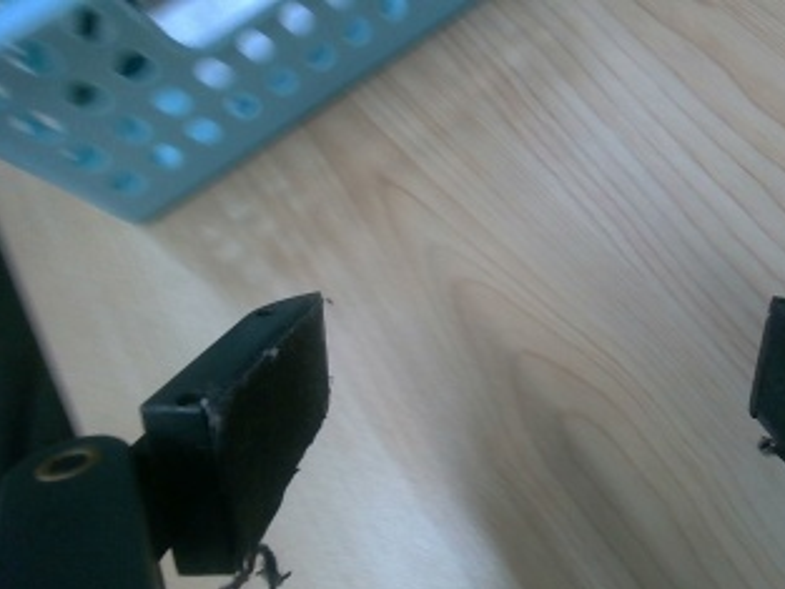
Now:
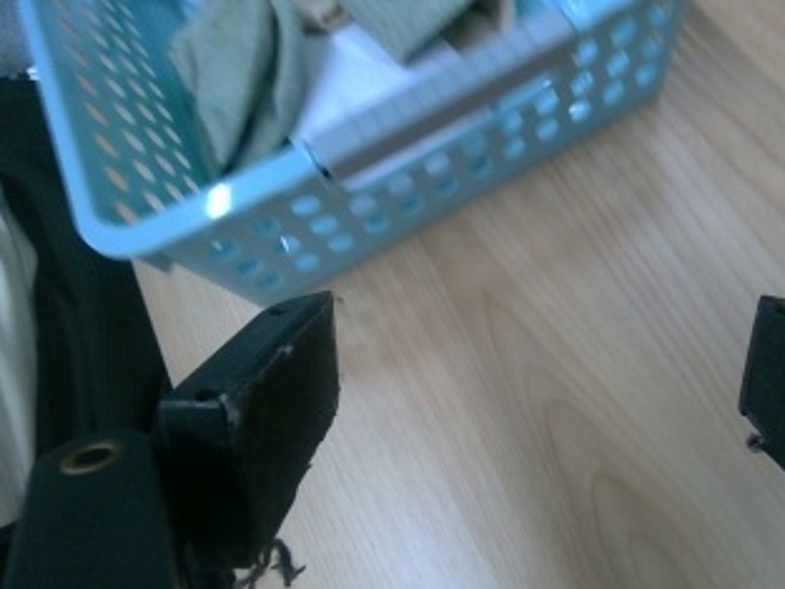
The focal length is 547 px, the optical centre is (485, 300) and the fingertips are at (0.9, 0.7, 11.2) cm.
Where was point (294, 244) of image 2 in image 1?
[137, 126]
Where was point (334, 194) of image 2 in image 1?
[169, 49]
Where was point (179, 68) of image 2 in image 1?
out of view
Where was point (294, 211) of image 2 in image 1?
[117, 72]
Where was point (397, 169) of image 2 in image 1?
[241, 19]
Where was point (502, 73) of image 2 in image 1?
out of view
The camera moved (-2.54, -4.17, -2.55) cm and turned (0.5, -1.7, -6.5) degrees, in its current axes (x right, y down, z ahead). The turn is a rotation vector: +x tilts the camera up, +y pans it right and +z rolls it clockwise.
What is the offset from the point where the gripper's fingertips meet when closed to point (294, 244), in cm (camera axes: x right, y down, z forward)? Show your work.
Match in image 1: (137, 126)
Lens distortion: small
With the camera's turn undone = (137, 126) rotated by (-0.5, 1.7, 6.5) degrees = (181, 98)
Disparity in y = 98 − 244 = -146 px
Pixels from centre = 98 − 300 = -202 px
Depth = (focal length × move down − pixels from centre × move ahead) / disparity = (547 × (-4.17) − (-202) × (-2.55)) / (-146) = (-2280.99 − 515.1) / (-146) = -2796.09 / (-146) = 19.2 cm
Right of the camera = (x − centre x) × depth / focal length = (294 − 485) × 19.2 / 547 = -6.7 cm
Down from the camera = (y − centre y) × depth / focal length = (244 − 300) × 19.2 / 547 = -2.0 cm
Offset = (right, down, depth) − fingertips = (-6.7, -2.0, 19.2) − (0.9, 0.7, 11.2) = (-7.6, -2.7, 8.0) cm
Would the fingertips close on that exact spot? no
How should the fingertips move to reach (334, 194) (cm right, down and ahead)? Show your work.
Match in image 1: (169, 49)
Lens distortion: small
With the camera's turn undone = (169, 49) rotated by (-0.5, 1.7, 6.5) degrees = (221, 26)
Disparity in y = 26 − 194 = -168 px
Pixels from centre = 26 − 300 = -274 px
Depth = (focal length × move down − pixels from centre × move ahead) / disparity = (547 × (-4.17) − (-274) × (-2.55)) / (-168) = (-2280.99 − 698.7) / (-168) = -2979.69 / (-168) = 17.7 cm
Right of the camera = (x − centre x) × depth / focal length = (334 − 485) × 17.7 / 547 = -4.9 cm
Down from the camera = (y − centre y) × depth / focal length = (194 − 300) × 17.7 / 547 = -3.4 cm
Offset = (right, down, depth) − fingertips = (-4.9, -3.4, 17.7) − (0.9, 0.7, 11.2) = (-5.8, -4.1, 6.5) cm
Would the fingertips close on that exact spot? no
